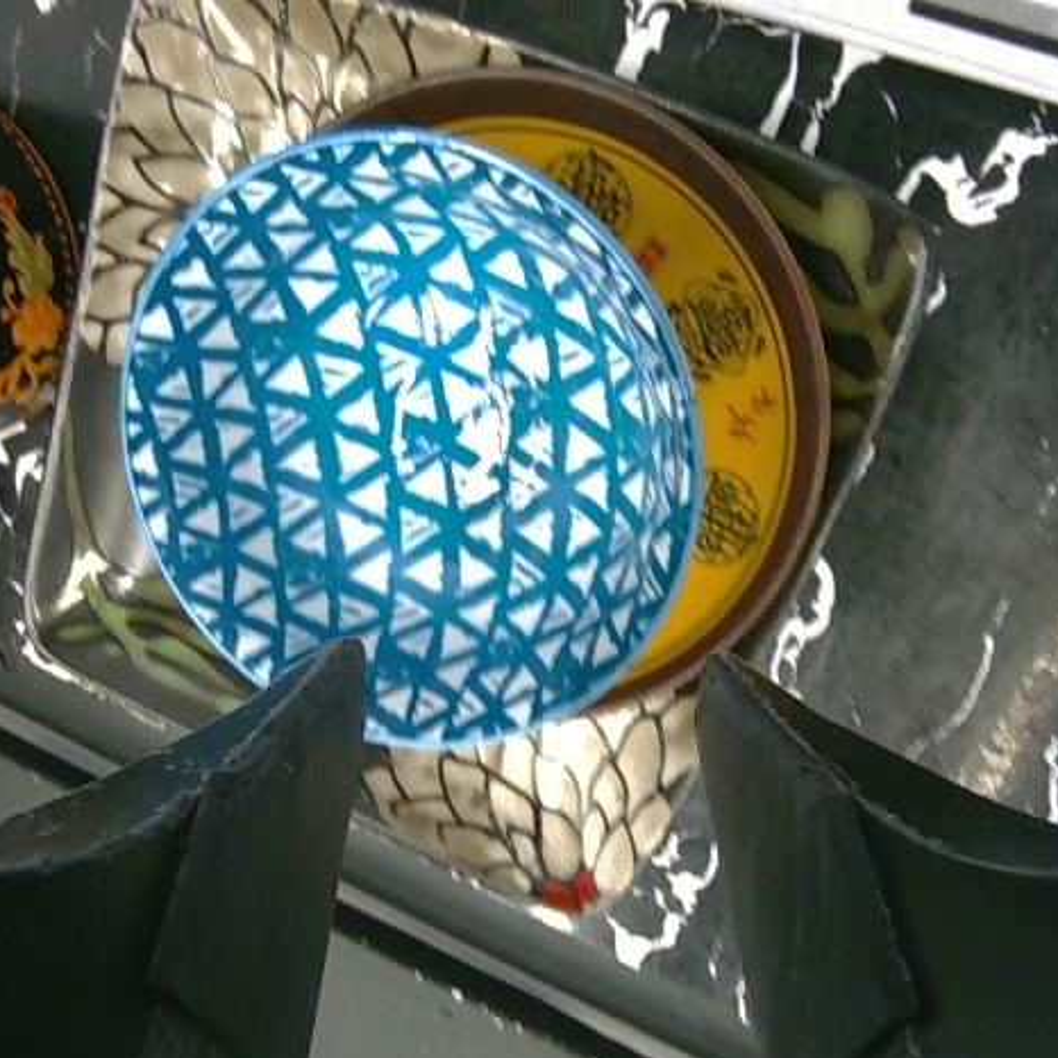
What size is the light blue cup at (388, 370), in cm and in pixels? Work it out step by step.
Real span ≈ 11.4 cm
Edges: (306, 144), (520, 731)
Span in pixels = sqrt((520 - 306)^2 + (731 - 144)^2) = 625 px
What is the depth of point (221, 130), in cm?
21.3
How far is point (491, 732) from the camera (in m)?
0.177
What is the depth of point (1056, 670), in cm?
21.6
